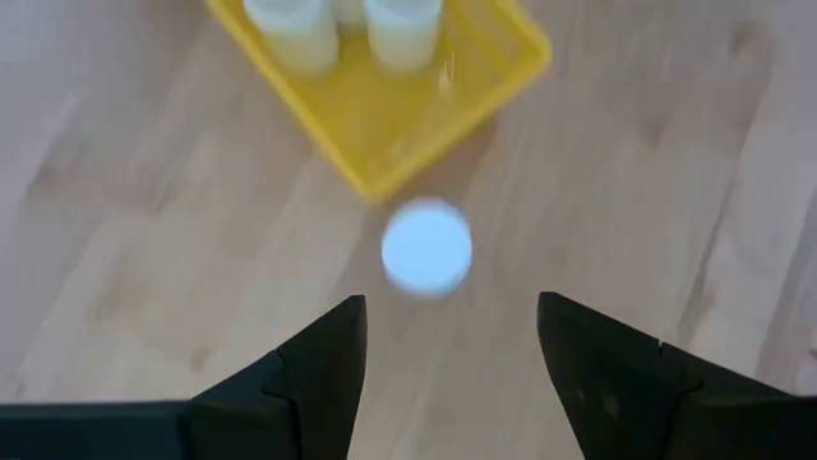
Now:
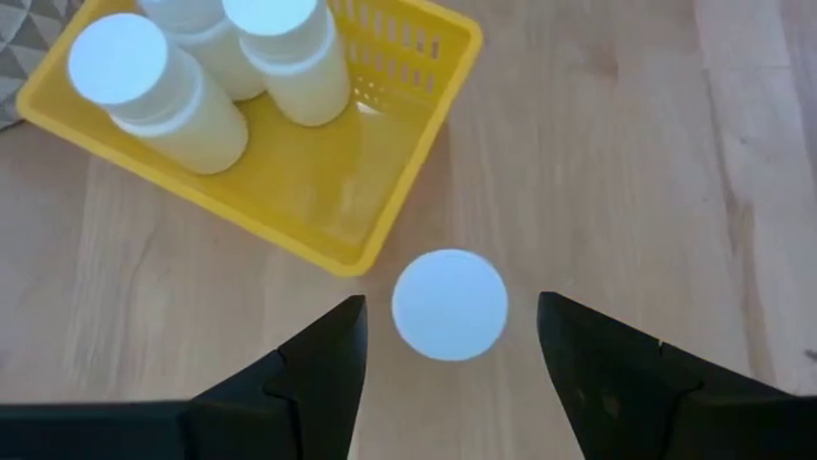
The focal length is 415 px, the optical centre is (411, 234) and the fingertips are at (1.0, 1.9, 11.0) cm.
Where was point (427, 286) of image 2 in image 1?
[416, 234]
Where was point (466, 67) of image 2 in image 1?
[527, 77]
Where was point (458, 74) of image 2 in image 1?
[518, 80]
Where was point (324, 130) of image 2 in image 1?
[398, 79]
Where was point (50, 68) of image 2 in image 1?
out of view
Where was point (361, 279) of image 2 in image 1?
[373, 208]
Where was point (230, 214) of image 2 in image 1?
[296, 107]
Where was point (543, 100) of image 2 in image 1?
[584, 135]
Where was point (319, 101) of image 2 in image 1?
[403, 54]
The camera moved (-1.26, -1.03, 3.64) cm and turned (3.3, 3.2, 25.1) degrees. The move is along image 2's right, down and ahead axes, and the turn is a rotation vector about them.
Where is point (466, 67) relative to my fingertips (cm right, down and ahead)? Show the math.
In image 1: (527, 77)
Lens distortion: small
Corrected for the turn = (527, 77) rotated by (-3.3, -3.2, -25.1) degrees = (431, 76)
Shift in x = 431 - 466 = -35 px
Pixels from centre = 431 - 411 = 20 px
Depth = (focal length * move right - pixels from centre * move ahead) / shift = (415 * (-1.26) - 20 * 3.64) / (-35) = (-522.9 - 72.8) / (-35) = -595.7 / (-35) = 17.0 cm
Right of the camera = (x - centre x) * depth / focal length = (466 - 411) * 17.0 / 415 = 2.3 cm
Down from the camera = (y - centre y) * depth / focal length = (67 - 234) * 17.0 / 415 = -6.8 cm
Offset = (right, down, depth) - fingertips = (2.3, -6.8, 17.0) - (1.0, 1.9, 11.0) = (1.3, -8.7, 6.0) cm
Between the fingers? no
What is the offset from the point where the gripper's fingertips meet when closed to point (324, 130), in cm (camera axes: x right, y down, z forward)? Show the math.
In image 1: (398, 79)
Lens distortion: small
Corrected for the turn = (398, 79) rotated by (-3.3, -3.2, -25.1) degrees = (317, 129)
Shift in x = 317 - 324 = -7 px, too small to triangulate
Estimated depth ~ 21.6 cm
Right of the camera = (x - centre x) * depth / focal length = (324 - 411) * 21.6 / 415 = -4.5 cm
Down from the camera = (y - centre y) * depth / focal length = (130 - 234) * 21.6 / 415 = -5.4 cm
Offset = (right, down, depth) - fingertips = (-4.5, -5.4, 21.6) - (1.0, 1.9, 11.0) = (-5.5, -7.3, 10.6) cm
Between the fingers? no
